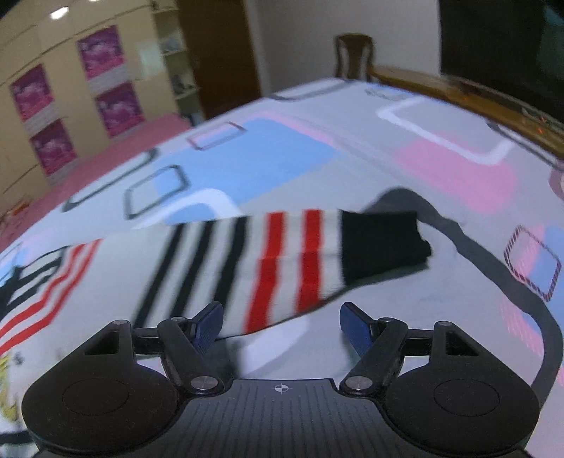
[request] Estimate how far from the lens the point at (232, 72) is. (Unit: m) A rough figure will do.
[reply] 2.70
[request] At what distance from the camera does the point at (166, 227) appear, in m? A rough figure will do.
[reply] 0.30
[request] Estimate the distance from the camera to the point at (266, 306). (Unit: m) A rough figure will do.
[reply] 0.20
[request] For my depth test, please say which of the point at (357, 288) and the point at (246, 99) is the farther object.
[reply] point at (246, 99)
